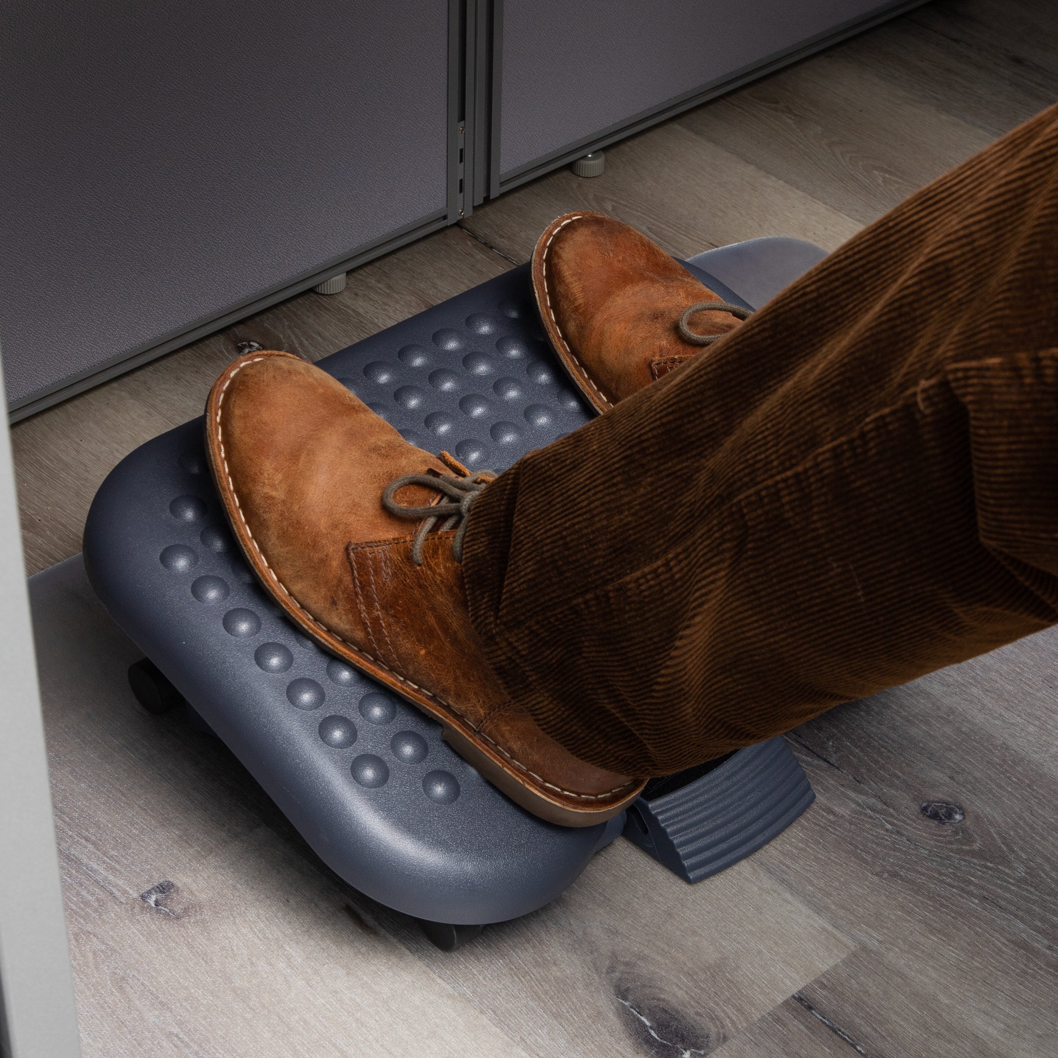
Q: I'd like to know the width of the gray footrest platform.
Options: 15.6 in | 7.5 in
A: 15.6 in
Q: The length of the brown suede boot at pixel (381, 568) is what?
Options: 11.3 in | 2.9 in | 1.4 in | 5.7 in
A: 11.3 in
Q: depth from camera for the gray footrest platform
Options: 8.5 in | 18.6 in | 3.9 in | 40.7 in
A: 40.7 in
Q: i wonder if the brown suede boot at pixel (381, 568) is wider than 2.8 in
Options: No | Yes
A: Yes
